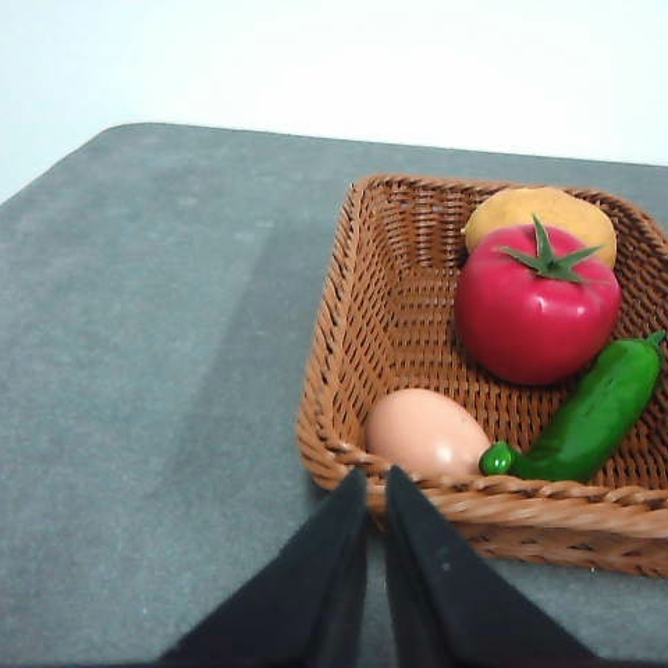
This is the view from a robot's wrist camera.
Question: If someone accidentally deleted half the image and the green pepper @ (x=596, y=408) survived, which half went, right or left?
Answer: Left.

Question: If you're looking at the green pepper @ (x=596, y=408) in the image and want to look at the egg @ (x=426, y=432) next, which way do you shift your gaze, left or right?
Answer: Left.

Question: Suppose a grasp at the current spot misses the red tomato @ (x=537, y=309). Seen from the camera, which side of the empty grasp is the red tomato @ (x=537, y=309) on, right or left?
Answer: Right.

